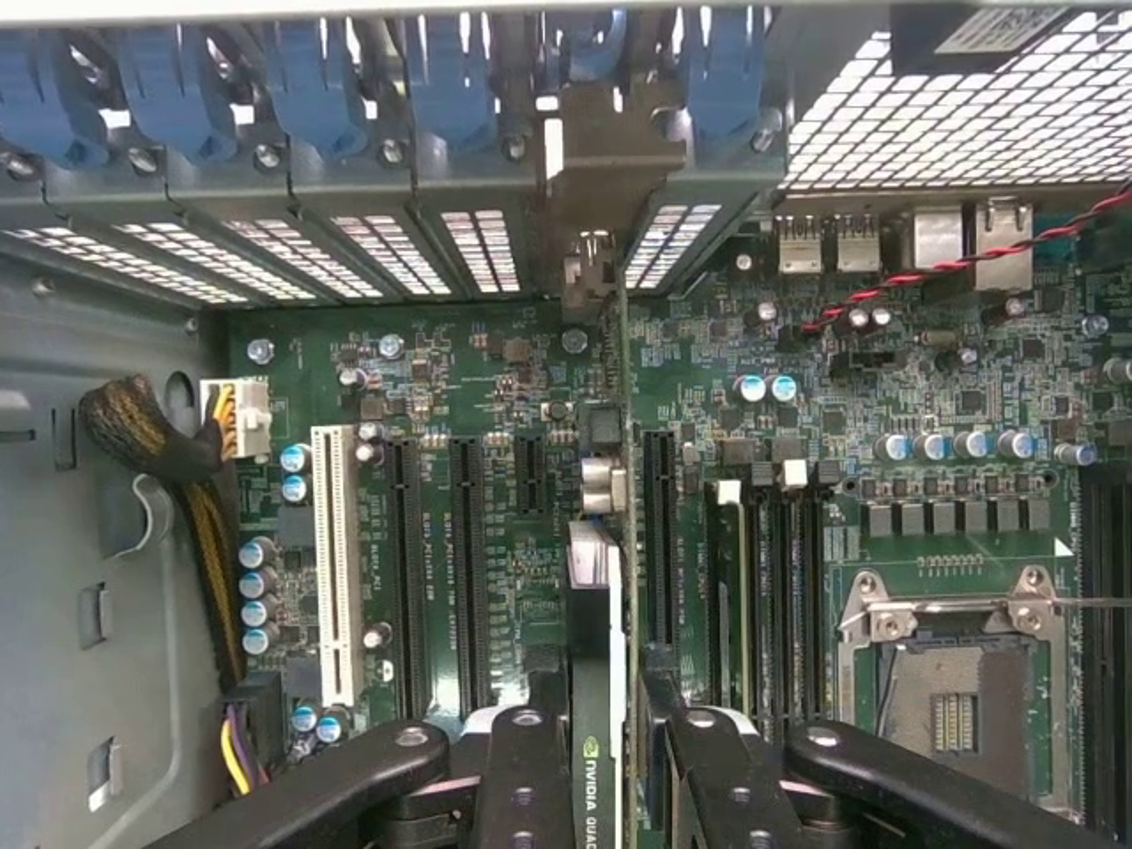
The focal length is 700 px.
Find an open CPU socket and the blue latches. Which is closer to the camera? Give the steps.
Open CPU socket: pixel (957, 690), depth ≈ 22.4 cm
Blue latches: pixel (321, 87), depth ≈ 9.9 cm
Compare the depths: 9.9 < 22.4
Answer: blue latches
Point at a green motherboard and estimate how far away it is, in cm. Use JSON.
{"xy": [887, 460], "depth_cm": 22.0}
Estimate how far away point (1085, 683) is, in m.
0.23
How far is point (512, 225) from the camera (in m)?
0.14
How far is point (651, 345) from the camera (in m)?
0.22
